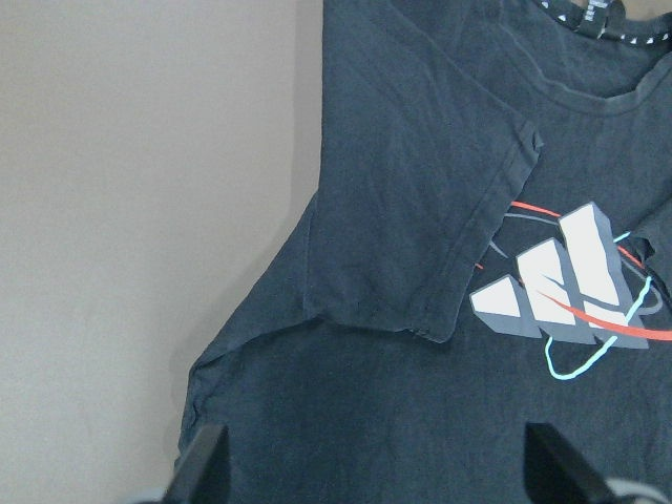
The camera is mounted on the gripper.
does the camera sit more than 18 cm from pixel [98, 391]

yes

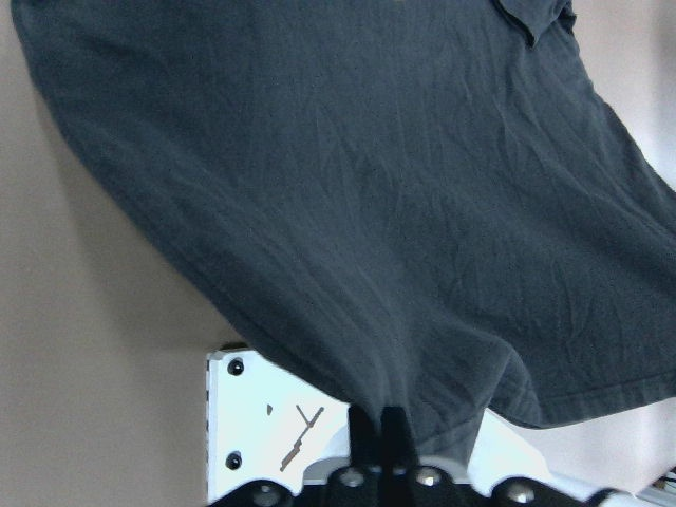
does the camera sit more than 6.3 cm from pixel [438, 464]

yes

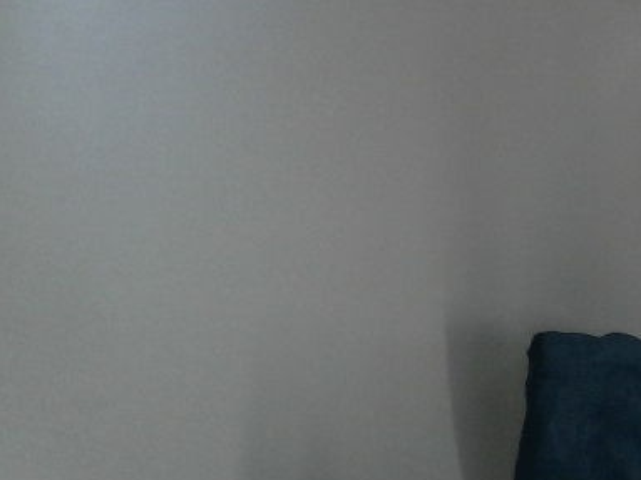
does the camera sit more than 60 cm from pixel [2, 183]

no

